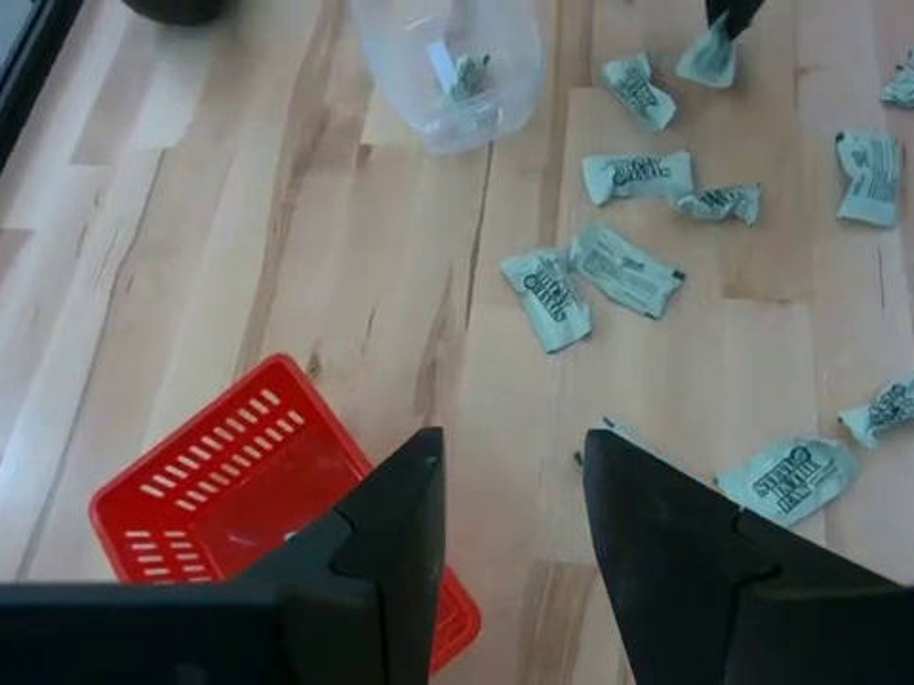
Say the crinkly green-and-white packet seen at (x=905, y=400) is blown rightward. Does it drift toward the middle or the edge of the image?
the edge
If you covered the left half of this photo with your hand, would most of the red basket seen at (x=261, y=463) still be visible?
no
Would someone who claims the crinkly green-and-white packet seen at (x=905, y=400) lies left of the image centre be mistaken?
yes
